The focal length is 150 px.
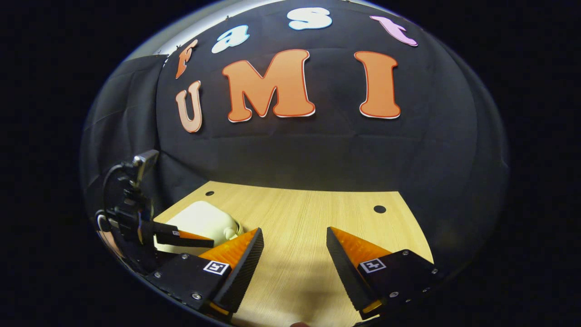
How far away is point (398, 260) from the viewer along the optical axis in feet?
0.21

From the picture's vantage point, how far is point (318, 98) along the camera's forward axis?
1.382 feet

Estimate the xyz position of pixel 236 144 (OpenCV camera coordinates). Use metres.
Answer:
(-0.224, -0.162, 0.601)

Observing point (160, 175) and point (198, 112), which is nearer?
point (198, 112)

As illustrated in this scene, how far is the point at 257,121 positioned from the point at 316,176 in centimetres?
34.2

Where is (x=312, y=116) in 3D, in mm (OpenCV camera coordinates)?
(80, -233, 463)

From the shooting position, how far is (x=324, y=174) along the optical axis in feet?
1.96

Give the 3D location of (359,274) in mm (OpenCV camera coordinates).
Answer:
(44, 68, 66)

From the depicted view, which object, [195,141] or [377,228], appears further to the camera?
[195,141]

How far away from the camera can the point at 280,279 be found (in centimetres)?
29.2

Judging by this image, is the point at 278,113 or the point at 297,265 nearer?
the point at 297,265

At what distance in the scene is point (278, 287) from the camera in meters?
0.27

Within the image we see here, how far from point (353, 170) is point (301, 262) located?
424mm

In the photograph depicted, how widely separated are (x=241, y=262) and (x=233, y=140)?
600mm

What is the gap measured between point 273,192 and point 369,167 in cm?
43.3

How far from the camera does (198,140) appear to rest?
632mm

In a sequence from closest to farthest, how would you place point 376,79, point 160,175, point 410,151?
point 376,79 → point 410,151 → point 160,175

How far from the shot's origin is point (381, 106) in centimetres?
38.0

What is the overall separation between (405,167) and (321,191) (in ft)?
1.30

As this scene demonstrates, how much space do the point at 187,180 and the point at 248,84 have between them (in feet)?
2.45

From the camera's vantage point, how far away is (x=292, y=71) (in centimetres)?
37.8

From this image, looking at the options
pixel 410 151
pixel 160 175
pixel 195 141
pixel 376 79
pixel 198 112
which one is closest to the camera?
pixel 376 79

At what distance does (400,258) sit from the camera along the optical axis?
6.6 centimetres
